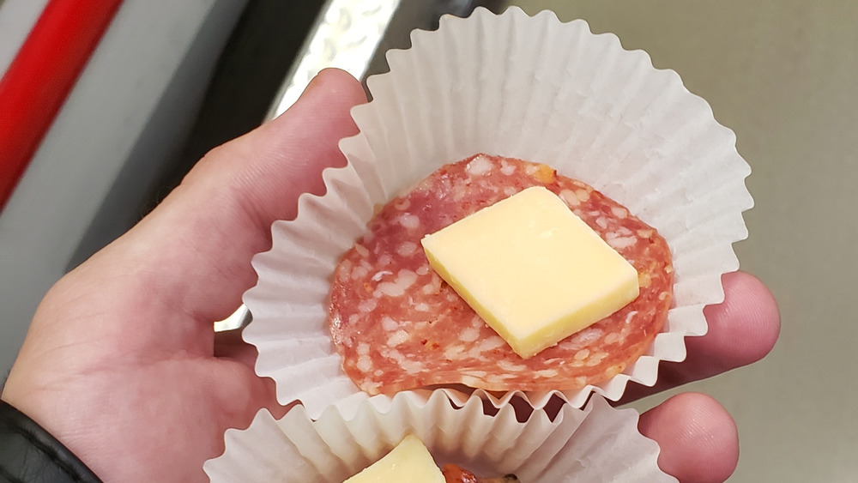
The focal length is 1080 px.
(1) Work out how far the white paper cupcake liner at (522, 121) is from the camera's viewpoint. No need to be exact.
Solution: 0.19 m
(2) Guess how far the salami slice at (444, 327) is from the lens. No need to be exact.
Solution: 0.17 m
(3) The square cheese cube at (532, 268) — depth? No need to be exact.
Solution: 0.17 m
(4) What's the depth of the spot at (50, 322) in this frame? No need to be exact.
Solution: 0.17 m
